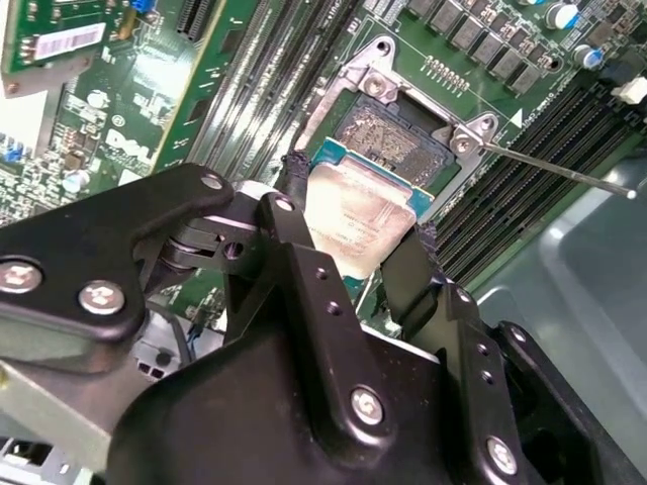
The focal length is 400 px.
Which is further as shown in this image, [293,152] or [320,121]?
[320,121]

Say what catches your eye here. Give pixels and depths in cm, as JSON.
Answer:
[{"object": "cpu", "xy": [359, 208], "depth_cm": 14.3}, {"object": "thin metal lever rod", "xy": [557, 168], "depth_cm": 13.4}]

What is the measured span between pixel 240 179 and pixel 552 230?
15.6cm

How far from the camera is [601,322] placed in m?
0.16

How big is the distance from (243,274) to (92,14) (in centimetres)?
9.4

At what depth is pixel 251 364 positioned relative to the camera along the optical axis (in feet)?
0.22

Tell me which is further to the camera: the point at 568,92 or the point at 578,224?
the point at 578,224

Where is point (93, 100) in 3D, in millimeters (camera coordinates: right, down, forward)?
(-100, -61, 174)

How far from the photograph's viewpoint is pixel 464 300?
11.9 cm

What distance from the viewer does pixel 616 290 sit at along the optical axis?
0.521ft

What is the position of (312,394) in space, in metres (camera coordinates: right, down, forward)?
(-0.001, 0.025, 0.064)

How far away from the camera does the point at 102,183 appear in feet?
0.65

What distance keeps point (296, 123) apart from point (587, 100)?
0.397ft

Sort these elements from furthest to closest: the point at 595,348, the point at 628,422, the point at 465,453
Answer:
1. the point at 595,348
2. the point at 628,422
3. the point at 465,453

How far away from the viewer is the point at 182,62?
6.48 inches

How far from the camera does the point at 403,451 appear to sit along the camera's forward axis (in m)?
0.07

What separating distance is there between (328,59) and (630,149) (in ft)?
0.46

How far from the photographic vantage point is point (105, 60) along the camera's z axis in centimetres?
16.5
